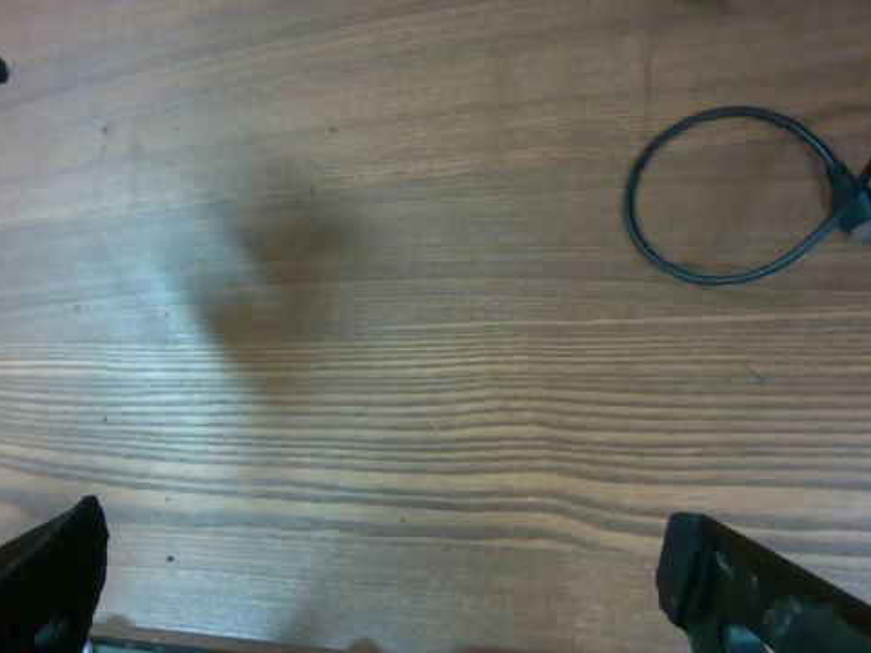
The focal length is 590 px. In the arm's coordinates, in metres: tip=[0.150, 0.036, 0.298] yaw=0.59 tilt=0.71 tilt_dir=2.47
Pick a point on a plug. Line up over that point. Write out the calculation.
Plug: pixel (862, 216)
Where the gripper would land: (511, 486)
Gap right in the image ≈ 0.220 m
Gap up in the image ≈ 0.162 m
Image right, in the arm's axes = (cos(yaw), sin(yaw)) = (cos(0.59), sin(0.59)) = (0.831, 0.556)
Image up, in the arm's axes = (-sin(yaw), cos(yaw)) = (-0.556, 0.831)
Move = gap right × image right + gap up × image up = 0.220 × (0.831, 0.556) + 0.162 × (-0.556, 0.831) = (0.093, 0.257) m
Goal = tip + move = (0.150, 0.036) + (0.093, 0.257) = (0.243, 0.293) m
Length of the move = √(0.093² + 0.257²) = 0.273 m
Lined up to begin with (within 0.02 m)? 0.273 ≥ 0.02, so no
